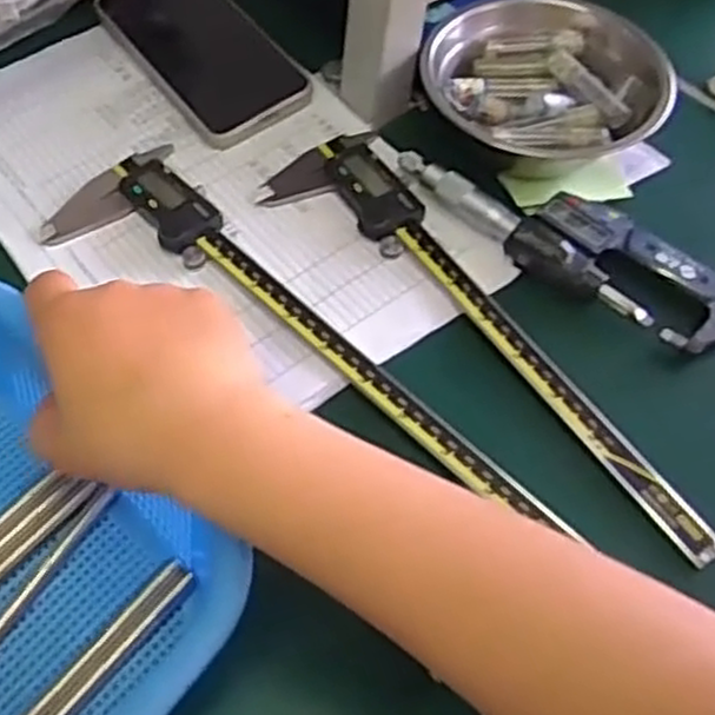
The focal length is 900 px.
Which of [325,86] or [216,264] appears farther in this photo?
[325,86]

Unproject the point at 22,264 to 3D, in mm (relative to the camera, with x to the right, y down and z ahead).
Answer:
(-179, -50, 456)

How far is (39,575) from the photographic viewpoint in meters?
0.37

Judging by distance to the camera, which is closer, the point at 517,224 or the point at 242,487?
the point at 242,487

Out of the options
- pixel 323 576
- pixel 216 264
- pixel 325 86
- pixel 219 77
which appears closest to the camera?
pixel 323 576

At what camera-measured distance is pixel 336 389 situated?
0.43m

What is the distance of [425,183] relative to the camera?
0.49 metres

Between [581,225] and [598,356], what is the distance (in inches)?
2.69

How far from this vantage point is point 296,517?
0.29 m

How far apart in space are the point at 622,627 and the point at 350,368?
7.83 inches

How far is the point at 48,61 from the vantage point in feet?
1.75

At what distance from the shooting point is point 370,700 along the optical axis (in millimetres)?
351

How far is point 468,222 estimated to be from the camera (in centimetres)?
48.1

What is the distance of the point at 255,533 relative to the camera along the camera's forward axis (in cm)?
29.2

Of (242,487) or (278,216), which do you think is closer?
(242,487)

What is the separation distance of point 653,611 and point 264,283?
9.94 inches

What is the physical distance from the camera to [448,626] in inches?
10.94

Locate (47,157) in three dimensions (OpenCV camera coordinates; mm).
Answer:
(-180, -116, 492)

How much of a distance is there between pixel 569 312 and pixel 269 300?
154 mm

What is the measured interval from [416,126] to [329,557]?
0.32m

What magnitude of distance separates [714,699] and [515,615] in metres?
0.05

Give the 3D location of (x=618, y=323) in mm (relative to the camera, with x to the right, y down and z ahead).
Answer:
(126, -18, 467)

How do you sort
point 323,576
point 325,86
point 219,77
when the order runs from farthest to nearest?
point 219,77
point 325,86
point 323,576
